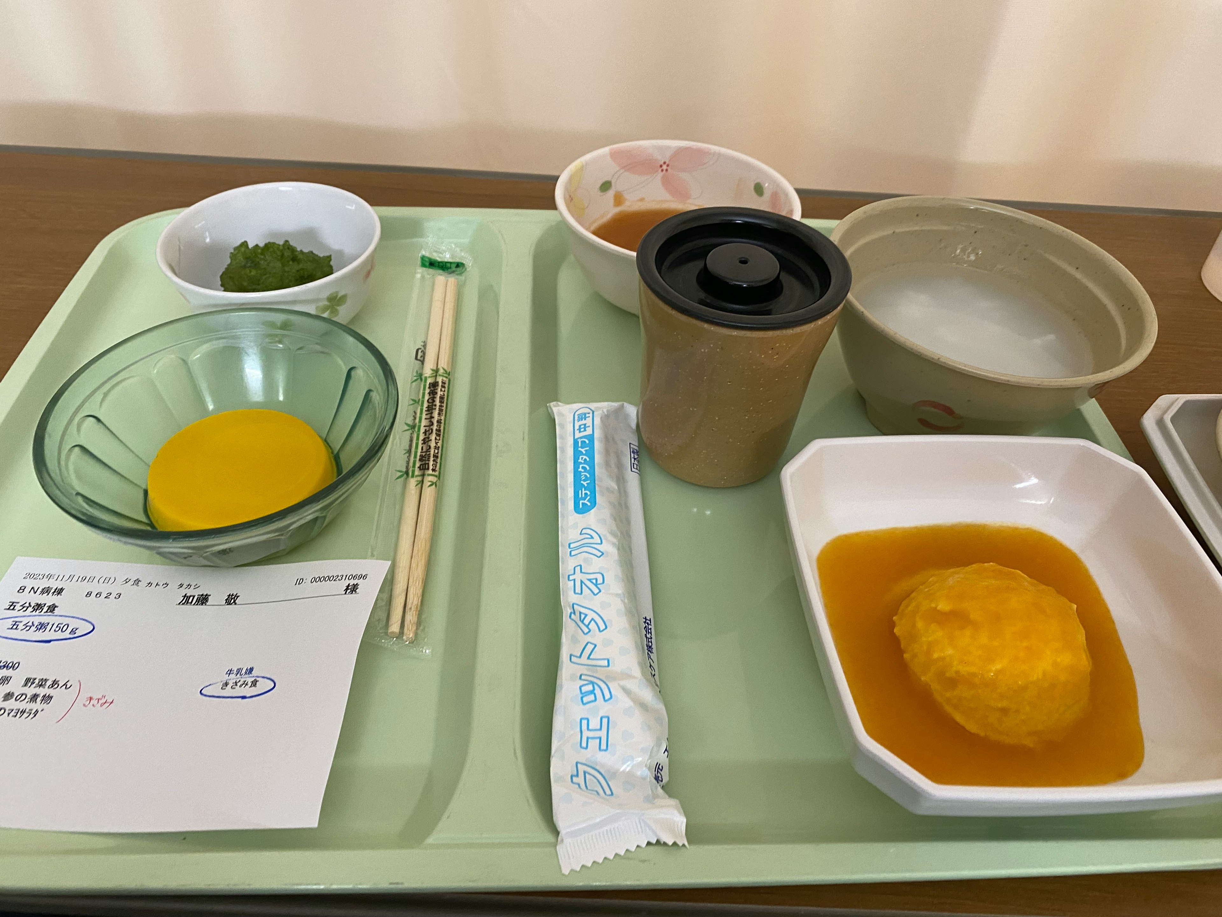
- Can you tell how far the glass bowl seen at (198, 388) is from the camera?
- Around 35.4 centimeters.
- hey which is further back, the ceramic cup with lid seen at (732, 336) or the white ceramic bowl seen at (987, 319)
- The white ceramic bowl.
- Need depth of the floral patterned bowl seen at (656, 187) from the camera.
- Around 42.9 centimeters.
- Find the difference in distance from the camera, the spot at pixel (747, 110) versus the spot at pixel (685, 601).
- Around 28.7 centimeters.
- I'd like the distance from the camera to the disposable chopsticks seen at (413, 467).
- Around 34.2 centimeters.
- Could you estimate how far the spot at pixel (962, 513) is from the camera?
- Around 33.2 centimeters.
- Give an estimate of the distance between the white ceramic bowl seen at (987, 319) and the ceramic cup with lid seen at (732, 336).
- Around 15.1 centimeters.
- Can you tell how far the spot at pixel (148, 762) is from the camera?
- Around 26.0 centimeters.
